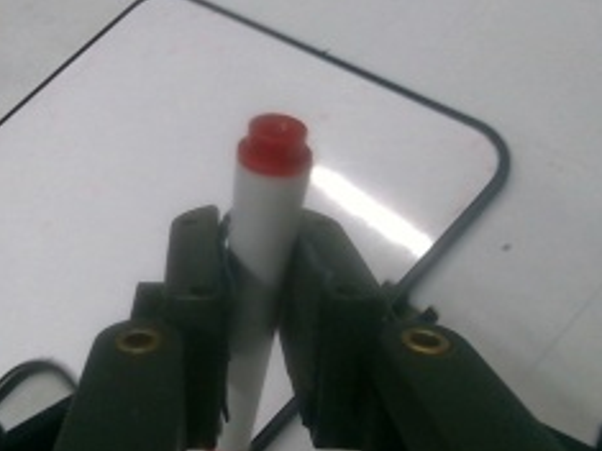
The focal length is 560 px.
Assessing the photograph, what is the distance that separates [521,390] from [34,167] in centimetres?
20.5

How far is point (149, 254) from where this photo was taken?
20.0 cm

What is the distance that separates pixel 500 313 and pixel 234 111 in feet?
0.410

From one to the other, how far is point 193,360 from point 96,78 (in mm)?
219

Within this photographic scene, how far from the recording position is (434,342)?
7.7cm

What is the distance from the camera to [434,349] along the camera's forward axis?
0.074 meters

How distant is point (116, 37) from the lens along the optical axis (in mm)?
272

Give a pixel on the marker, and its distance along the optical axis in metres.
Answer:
(267, 206), 0.087 metres

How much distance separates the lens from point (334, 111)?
0.220 metres

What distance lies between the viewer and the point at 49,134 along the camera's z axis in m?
0.245

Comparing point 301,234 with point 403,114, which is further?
point 403,114

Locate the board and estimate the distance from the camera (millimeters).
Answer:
(113, 162), 227 millimeters

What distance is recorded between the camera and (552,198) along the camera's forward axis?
188mm

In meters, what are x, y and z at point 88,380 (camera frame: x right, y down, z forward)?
(-0.024, 0.018, 0.061)

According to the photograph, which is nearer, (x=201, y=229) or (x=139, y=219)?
(x=201, y=229)

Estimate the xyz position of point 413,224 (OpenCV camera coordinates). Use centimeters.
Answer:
(3.5, 0.0, 18.9)

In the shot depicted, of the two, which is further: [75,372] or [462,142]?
[462,142]

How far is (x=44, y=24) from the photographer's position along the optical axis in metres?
0.296

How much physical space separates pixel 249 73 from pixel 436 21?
0.254 ft
